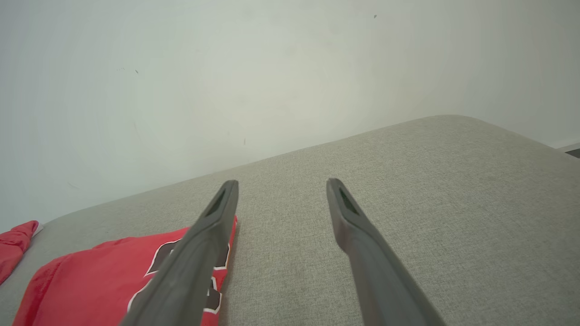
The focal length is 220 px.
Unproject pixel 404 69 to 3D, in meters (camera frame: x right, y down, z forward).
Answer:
(0.273, -0.265, 0.520)

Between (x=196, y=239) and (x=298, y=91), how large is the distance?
53.0 cm

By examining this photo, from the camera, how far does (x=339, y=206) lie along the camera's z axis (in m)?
0.09

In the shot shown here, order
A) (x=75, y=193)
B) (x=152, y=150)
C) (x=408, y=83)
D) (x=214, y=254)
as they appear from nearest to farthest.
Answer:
(x=214, y=254) < (x=408, y=83) < (x=152, y=150) < (x=75, y=193)

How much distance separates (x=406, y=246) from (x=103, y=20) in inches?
28.61

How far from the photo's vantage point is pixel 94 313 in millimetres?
186

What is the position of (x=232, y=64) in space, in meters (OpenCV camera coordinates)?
(-0.136, -0.273, 0.518)

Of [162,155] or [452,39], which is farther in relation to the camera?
[162,155]

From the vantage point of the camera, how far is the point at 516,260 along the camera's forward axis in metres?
0.16

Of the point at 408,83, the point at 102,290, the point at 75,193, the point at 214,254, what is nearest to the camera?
the point at 214,254

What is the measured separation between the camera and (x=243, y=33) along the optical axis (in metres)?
0.49

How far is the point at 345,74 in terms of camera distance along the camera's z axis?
1.731 feet

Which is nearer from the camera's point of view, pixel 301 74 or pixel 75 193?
pixel 301 74

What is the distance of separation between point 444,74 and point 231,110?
1.743 feet

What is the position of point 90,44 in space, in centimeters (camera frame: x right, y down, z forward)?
(-46.9, -32.0, 49.5)

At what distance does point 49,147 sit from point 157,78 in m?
0.41

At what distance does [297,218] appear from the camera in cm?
26.2

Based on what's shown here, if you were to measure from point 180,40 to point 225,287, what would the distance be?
1.772 ft

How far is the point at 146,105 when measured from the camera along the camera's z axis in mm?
560

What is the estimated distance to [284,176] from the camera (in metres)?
0.35

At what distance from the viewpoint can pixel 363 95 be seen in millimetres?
550

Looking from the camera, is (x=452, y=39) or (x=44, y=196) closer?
(x=452, y=39)

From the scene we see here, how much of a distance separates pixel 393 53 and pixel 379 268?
0.58 meters
